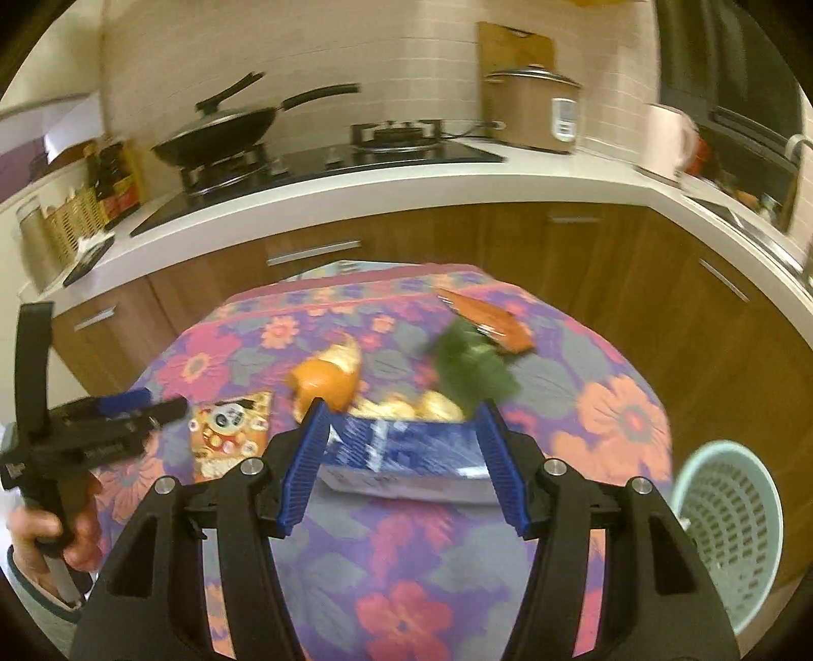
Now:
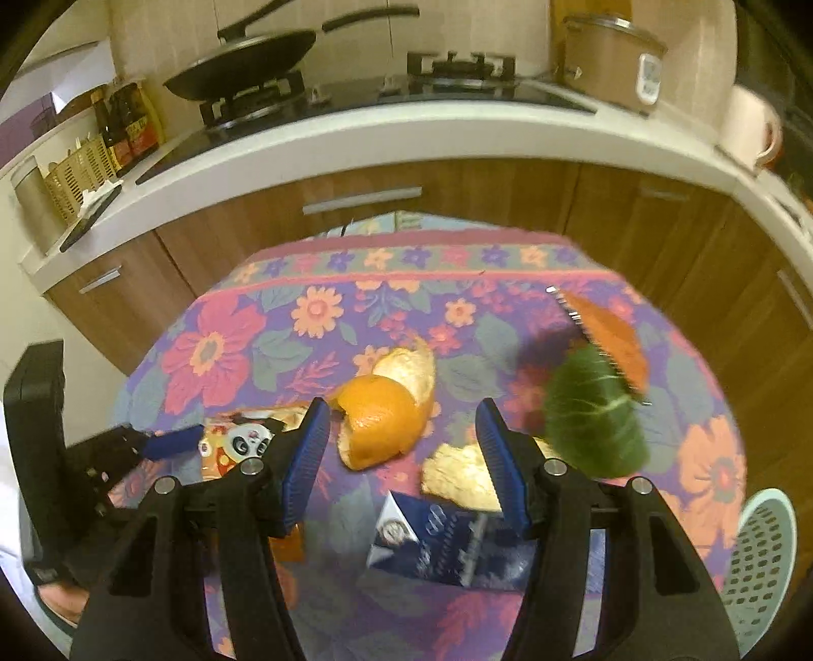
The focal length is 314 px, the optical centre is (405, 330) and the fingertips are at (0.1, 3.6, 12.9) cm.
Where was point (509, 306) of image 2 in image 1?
[420, 316]
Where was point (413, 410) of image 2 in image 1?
[342, 380]
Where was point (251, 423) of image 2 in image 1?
[229, 404]
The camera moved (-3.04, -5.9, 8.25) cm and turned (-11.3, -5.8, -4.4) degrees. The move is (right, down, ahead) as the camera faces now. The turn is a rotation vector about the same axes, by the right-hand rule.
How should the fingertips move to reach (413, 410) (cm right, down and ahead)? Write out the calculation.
Same point in image 1: (342, 380)
Lens distortion: small
With the camera's turn undone = (342, 380) rotated by (11.3, 5.8, 4.4) degrees = (374, 314)
Parallax in y = 314 - 410 = -96 px
Pixels from centre = 314 - 330 = -16 px
Depth = (focal length × move down - pixels from centre × move ahead) / parallax = (314 × (-5.9) - (-16) × 8.25) / (-96) = (-1852.6 - (-132)) / (-96) = -1720.6 / (-96) = 17.9 cm
Right of the camera = (x - centre x) × depth / focal length = (413 - 405) × 17.9 / 314 = 0.5 cm
Down from the camera = (y - centre y) × depth / focal length = (410 - 330) × 17.9 / 314 = 4.6 cm
Offset = (right, down, depth) - fingertips = (0.5, 4.6, 17.9) - (0.1, 3.6, 12.9) = (0.4, 1.0, 5.0) cm
Between the fingers? no
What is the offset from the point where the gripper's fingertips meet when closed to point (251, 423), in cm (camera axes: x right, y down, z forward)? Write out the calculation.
Same point in image 1: (229, 404)
Lens distortion: noticeable, but triangulation still works here
With the camera's turn undone = (229, 404) rotated by (11.3, 5.8, 4.4) degrees = (269, 327)
Parallax in y = 327 - 423 = -96 px
Pixels from centre = 327 - 330 = -3 px
Depth = (focal length × move down - pixels from centre × move ahead) / parallax = (314 × (-5.9) - (-3) × 8.25) / (-96) = (-1852.6 - (-24.75)) / (-96) = -1827.85 / (-96) = 19.0 cm
Right of the camera ≈ -10.5 cm
Down from the camera ≈ 6.4 cm
Offset = (right, down, depth) - fingertips = (-10.5, 6.4, 19.0) - (0.1, 3.6, 12.9) = (-10.6, 2.8, 6.1) cm
Between the fingers? no
